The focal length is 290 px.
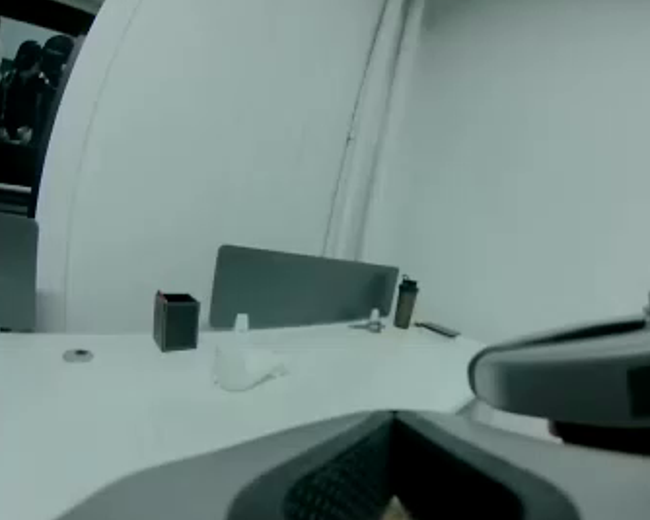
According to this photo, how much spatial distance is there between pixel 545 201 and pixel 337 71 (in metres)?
1.062

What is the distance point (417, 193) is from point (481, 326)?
27.30 inches

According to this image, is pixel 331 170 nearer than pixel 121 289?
No

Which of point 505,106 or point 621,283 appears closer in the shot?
point 621,283

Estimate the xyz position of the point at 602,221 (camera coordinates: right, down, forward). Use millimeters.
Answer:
(1002, -152, 781)

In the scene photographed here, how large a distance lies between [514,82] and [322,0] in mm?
949

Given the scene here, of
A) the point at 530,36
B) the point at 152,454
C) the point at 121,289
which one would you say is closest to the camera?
the point at 152,454

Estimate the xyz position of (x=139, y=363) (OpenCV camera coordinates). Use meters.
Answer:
(-0.386, 0.206, 0.555)

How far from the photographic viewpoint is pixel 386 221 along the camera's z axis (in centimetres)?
144.4

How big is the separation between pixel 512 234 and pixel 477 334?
43.8cm

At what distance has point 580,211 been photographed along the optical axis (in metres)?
0.842

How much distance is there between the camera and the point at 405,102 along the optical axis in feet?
4.773

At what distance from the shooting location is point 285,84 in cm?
106.3

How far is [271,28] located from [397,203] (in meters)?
0.956

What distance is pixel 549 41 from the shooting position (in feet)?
3.083

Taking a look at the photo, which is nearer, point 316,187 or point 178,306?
point 178,306

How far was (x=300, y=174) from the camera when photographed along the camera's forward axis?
1191 millimetres

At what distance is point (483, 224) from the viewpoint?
1.115 meters

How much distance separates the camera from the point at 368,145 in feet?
4.356

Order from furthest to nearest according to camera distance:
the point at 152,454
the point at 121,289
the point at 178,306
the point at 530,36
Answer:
the point at 530,36
the point at 121,289
the point at 178,306
the point at 152,454

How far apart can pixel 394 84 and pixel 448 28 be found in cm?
51.1

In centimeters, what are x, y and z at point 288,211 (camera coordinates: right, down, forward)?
(-14.6, -19.5, 118.6)

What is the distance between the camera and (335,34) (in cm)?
115.4
